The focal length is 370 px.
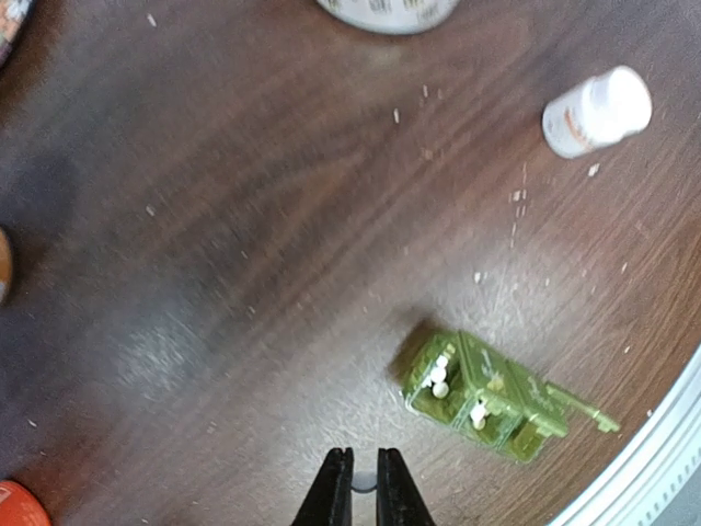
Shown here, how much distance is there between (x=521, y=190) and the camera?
0.596 ft

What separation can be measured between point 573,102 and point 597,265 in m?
0.097

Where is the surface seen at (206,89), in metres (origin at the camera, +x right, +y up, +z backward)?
(-0.078, 0.093, -0.160)

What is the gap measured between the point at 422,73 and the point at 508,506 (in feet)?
0.864

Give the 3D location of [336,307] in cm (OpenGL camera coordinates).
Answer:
(-1.1, -1.6, -17.3)

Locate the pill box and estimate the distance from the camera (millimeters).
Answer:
(493, 400), 121 millimeters

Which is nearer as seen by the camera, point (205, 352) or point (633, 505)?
point (205, 352)

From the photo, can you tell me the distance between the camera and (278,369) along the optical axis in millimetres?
172

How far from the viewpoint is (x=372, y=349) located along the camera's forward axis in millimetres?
177

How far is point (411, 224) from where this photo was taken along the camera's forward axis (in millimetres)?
175

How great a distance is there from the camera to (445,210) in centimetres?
17.7

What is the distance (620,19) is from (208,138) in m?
0.303

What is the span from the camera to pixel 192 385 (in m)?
0.167

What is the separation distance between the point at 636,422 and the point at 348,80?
0.295 meters

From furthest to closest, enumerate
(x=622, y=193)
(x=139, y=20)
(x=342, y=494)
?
1. (x=622, y=193)
2. (x=139, y=20)
3. (x=342, y=494)

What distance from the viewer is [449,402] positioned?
0.173 metres

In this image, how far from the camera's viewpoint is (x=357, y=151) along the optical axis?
17.1 centimetres

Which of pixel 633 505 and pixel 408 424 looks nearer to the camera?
pixel 408 424
